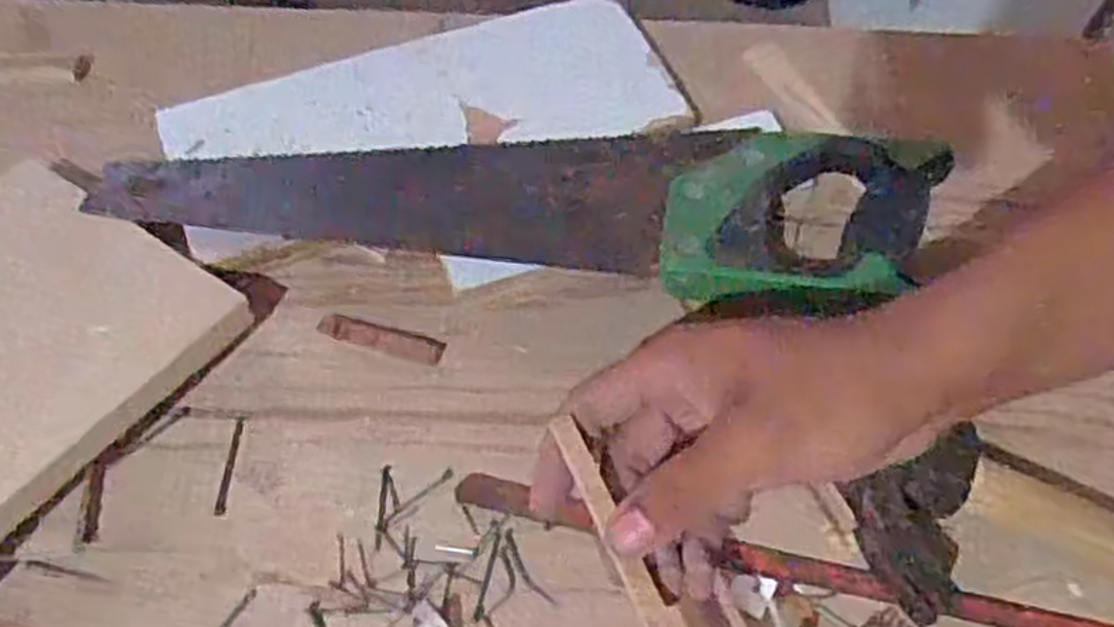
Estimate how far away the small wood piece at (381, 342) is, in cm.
46.9
